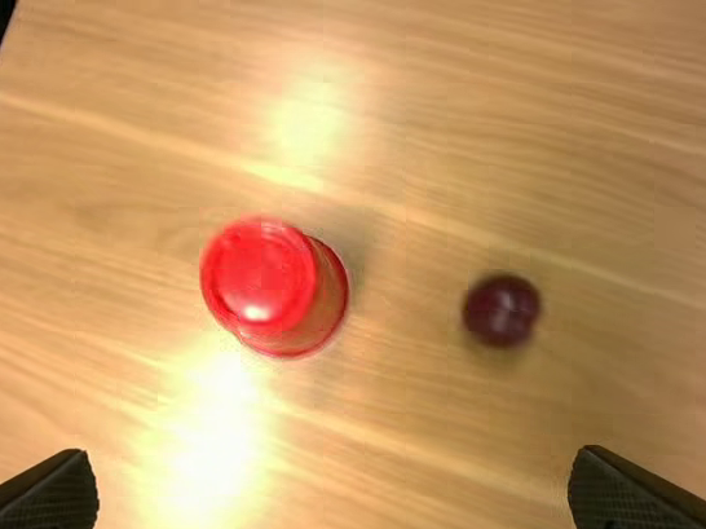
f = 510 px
<question>Give the depth of the dark purple ball relative to the camera. [inches] Roughly is fine.</question>
<answer>I'd estimate 13 in.</answer>
<question>Grasp planning: width of the dark purple ball? [inches] Roughly is fine.</question>
<answer>Roughly 2 in.</answer>
